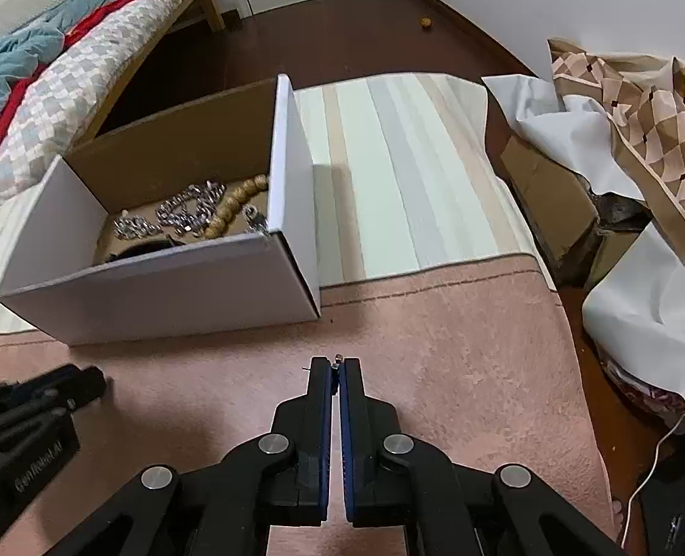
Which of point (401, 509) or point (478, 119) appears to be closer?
point (401, 509)

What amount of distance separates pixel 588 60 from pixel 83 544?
0.881 m

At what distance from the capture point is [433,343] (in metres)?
0.171

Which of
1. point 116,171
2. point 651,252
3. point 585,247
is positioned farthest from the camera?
point 585,247

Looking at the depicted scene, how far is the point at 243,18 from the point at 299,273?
7.600ft

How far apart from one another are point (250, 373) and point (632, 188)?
0.623 metres

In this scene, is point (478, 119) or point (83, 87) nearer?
point (478, 119)

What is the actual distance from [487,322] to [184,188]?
0.220 m

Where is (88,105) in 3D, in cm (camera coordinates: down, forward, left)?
(-31.9, 52.5, 46.8)

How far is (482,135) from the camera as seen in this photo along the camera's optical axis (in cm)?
31.6

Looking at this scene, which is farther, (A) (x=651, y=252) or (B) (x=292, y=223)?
(A) (x=651, y=252)

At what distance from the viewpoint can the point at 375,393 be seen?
0.164 metres

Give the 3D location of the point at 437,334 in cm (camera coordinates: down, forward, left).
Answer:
(2.7, 17.3, -4.5)

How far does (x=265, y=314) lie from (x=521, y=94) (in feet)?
2.309

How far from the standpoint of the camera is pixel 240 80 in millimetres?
1282

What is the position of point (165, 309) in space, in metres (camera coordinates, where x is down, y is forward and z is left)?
(0.016, 0.167, 0.085)

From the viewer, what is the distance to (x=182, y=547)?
5.2 centimetres

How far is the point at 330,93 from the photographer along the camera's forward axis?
0.985ft

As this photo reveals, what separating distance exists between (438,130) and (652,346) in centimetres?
45.5

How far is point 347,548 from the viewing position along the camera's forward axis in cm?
12.8

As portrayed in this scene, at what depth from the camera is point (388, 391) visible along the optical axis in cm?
16.3

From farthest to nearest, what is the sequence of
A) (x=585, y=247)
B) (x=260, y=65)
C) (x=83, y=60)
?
(x=260, y=65), (x=83, y=60), (x=585, y=247)

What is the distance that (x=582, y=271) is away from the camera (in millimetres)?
574
